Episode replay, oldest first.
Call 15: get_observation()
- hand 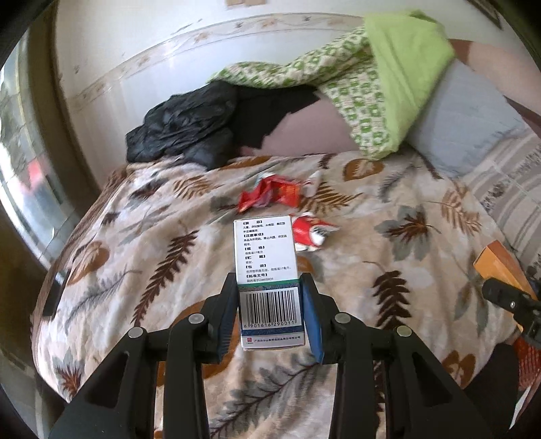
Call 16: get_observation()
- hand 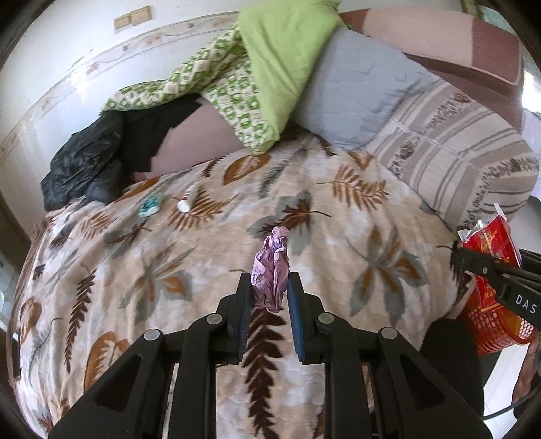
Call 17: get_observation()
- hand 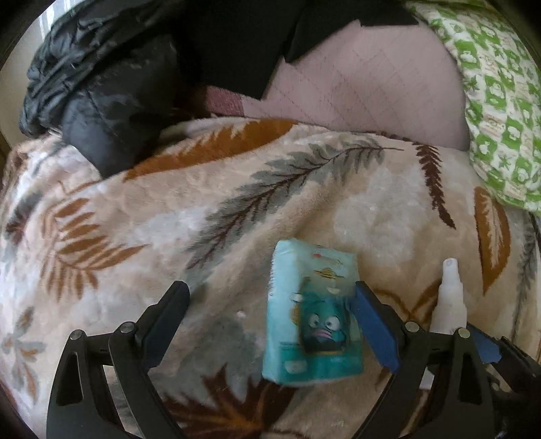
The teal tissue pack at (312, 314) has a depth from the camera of 3.6 inches.
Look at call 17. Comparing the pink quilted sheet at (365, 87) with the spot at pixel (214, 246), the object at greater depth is the pink quilted sheet at (365, 87).
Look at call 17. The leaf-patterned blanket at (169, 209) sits 5.8 inches from the camera.
